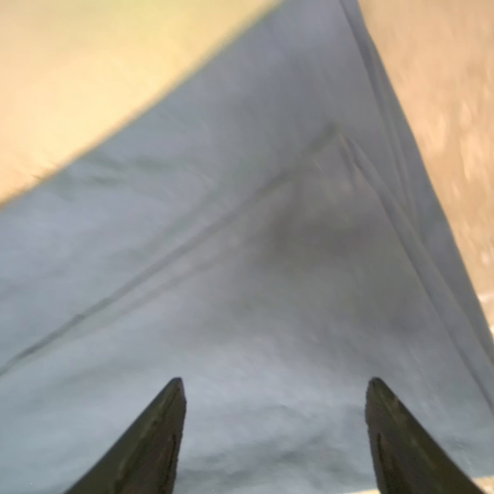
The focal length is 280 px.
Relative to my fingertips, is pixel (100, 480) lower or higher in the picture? lower
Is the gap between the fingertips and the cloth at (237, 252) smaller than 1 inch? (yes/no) no
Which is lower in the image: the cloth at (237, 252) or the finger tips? the finger tips
